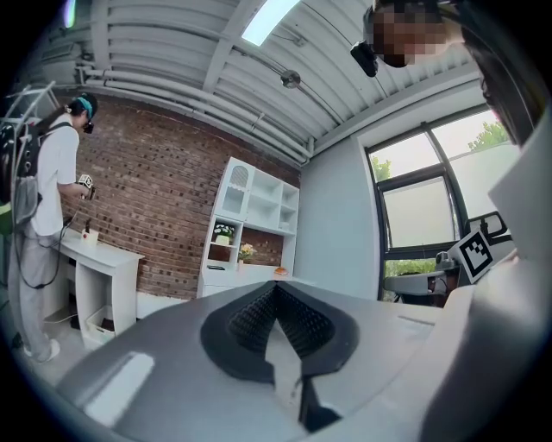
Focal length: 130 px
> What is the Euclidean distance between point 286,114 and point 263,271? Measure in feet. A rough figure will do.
roughly 7 ft
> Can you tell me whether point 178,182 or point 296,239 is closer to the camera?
point 178,182
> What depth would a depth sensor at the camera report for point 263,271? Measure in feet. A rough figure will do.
roughly 5 ft
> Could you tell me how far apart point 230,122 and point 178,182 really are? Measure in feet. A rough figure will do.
roughly 4 ft
